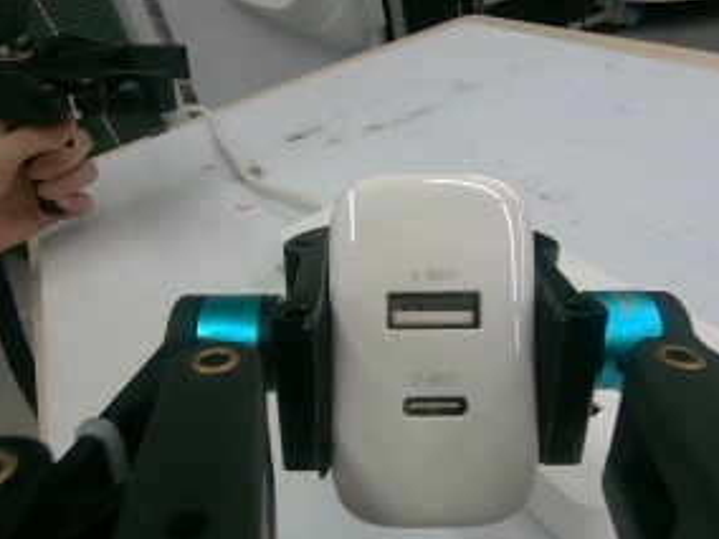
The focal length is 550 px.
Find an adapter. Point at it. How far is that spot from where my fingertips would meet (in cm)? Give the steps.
Where the fingertips would meet: at (415, 332), depth ≈ 11.2 cm
Adapter: at (429, 269), depth ≈ 9.3 cm
Ahead = object depth − fingertip depth = 9.3 − 11.2 = -1.9 cm
Right of the fingertips ≈ 0.1 cm
Down from the fingertips ≈ -1.2 cm
Total distance = √(ahead² + right² + down²) = √((-1.9)² + 0.1² + (-1.2)²) = 2.2 cm
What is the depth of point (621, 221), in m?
0.296
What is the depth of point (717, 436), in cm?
6.1
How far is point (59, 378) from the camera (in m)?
0.294
